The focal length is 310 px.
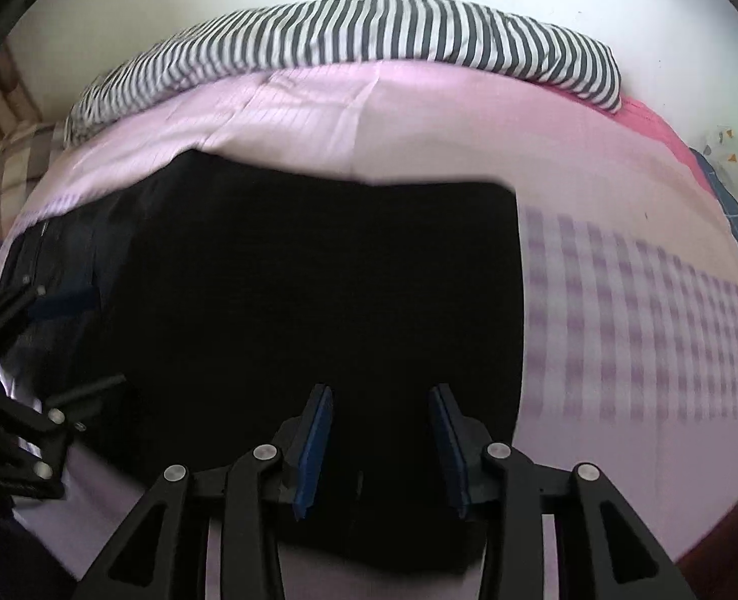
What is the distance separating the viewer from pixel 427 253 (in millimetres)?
155

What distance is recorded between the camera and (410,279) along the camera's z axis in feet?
0.491

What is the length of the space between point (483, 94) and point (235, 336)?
317 mm

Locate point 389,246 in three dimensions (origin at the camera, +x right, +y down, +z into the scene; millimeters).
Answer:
(10, -28, 159)

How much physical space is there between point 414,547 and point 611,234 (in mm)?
234

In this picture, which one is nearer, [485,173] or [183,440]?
[183,440]

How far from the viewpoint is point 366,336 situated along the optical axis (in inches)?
5.49

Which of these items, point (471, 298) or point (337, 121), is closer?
point (471, 298)

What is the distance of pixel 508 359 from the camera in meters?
0.130

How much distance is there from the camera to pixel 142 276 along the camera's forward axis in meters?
0.166

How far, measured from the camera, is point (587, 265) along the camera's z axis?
0.164 m

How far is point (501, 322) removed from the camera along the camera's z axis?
0.449 ft

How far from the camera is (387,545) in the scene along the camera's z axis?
100mm

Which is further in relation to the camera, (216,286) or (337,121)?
(337,121)

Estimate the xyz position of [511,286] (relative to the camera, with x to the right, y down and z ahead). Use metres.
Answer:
(0.071, -0.007, 0.144)

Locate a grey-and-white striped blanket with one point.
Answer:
(382, 26)

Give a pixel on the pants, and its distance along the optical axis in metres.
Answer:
(306, 283), 0.154 metres

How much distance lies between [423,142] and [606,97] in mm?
293

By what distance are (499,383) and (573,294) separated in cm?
8.2
